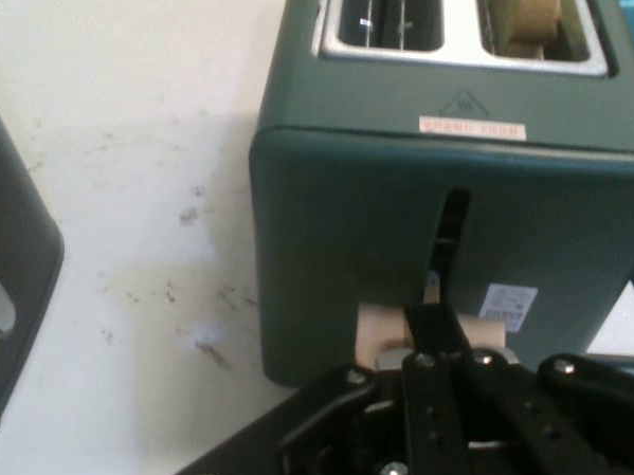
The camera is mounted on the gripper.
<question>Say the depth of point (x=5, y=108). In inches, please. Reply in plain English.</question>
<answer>Point (x=5, y=108) sits 17.0 in from the camera.</answer>
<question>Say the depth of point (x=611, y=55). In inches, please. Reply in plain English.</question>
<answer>Point (x=611, y=55) sits 8.4 in from the camera.</answer>
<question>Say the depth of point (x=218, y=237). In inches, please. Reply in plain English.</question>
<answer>Point (x=218, y=237) sits 14.3 in from the camera.</answer>
